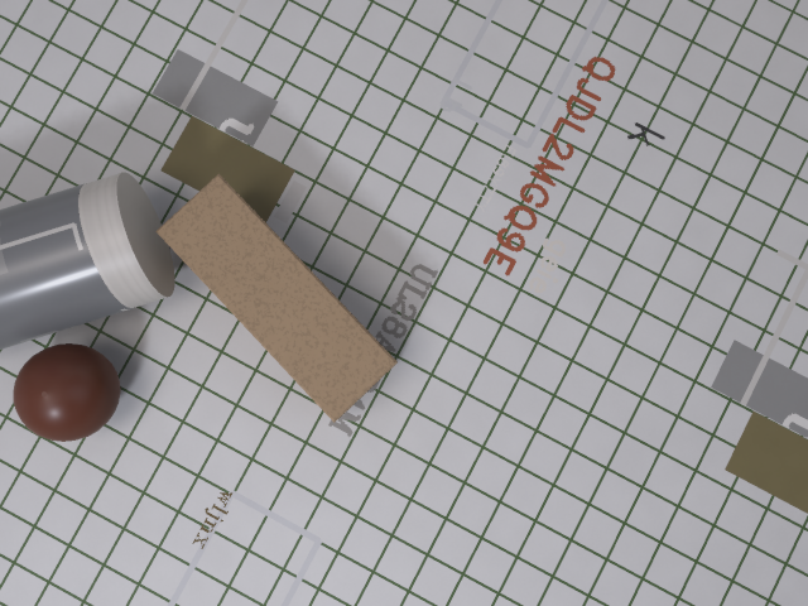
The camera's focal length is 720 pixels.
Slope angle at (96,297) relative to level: 55°
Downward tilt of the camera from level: 85°
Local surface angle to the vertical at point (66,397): 67°
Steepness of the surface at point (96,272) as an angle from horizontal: 32°
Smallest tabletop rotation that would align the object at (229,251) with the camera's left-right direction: 46°
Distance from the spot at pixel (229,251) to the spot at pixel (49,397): 9 cm
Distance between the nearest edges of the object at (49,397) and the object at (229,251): 5 cm
